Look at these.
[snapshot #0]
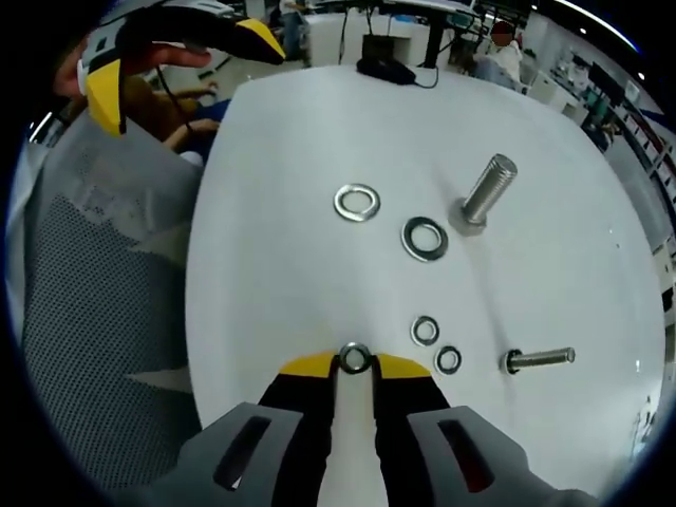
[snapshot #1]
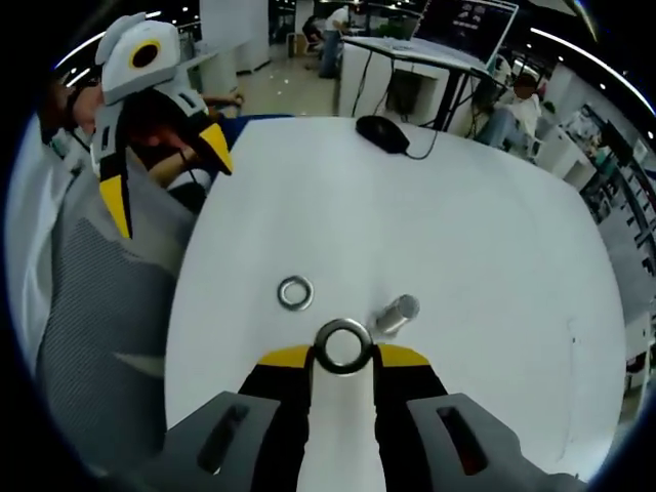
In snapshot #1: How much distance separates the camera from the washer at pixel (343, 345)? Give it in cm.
~18.6 centimeters
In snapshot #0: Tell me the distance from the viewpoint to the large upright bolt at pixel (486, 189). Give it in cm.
~12.1 centimeters
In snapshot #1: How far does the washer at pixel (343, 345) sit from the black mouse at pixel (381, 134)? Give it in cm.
~32.6 centimeters
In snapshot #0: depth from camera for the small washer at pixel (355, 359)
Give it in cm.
~12.3 centimeters
